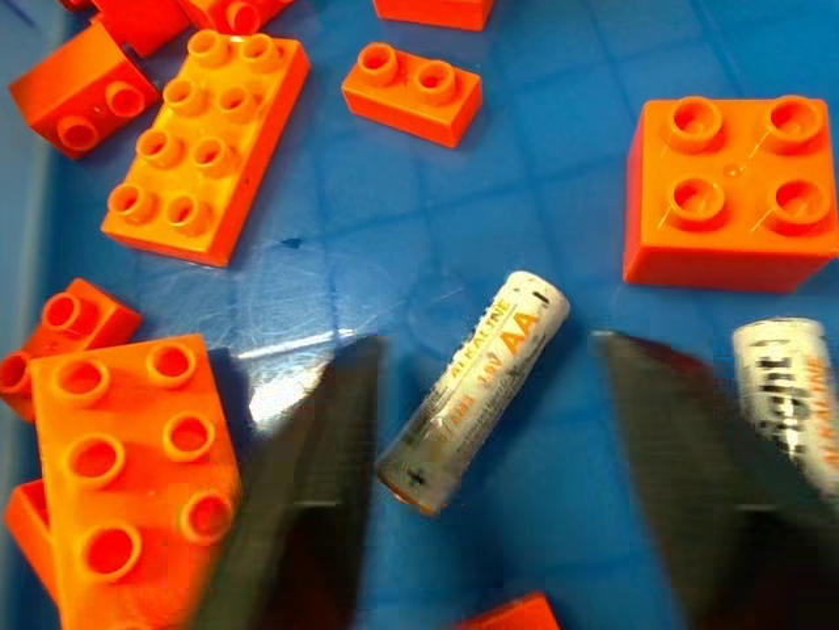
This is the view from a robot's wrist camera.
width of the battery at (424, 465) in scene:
13 millimetres
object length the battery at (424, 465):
50 millimetres
